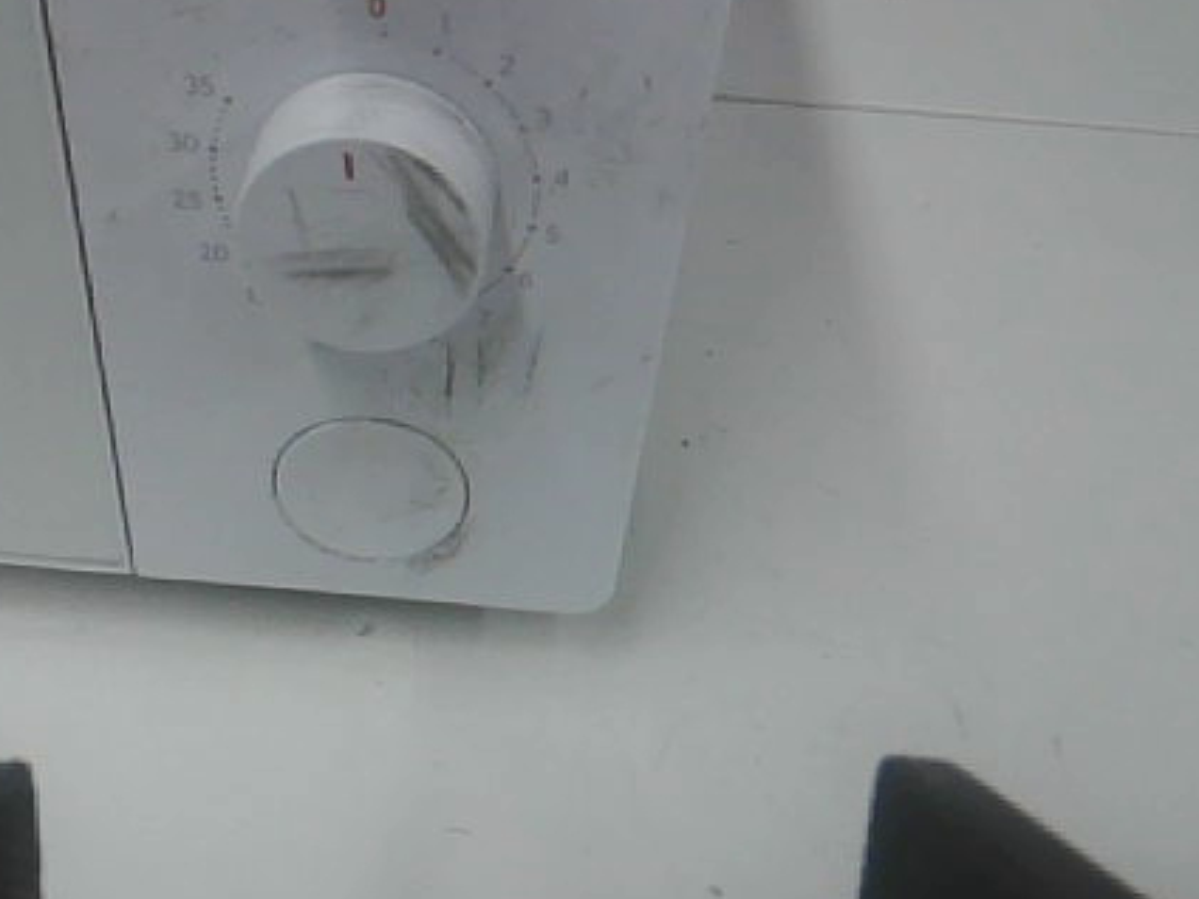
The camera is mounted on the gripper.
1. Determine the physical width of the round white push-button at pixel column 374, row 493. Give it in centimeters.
3.5 cm
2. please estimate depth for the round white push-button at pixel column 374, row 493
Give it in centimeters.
25.5 cm
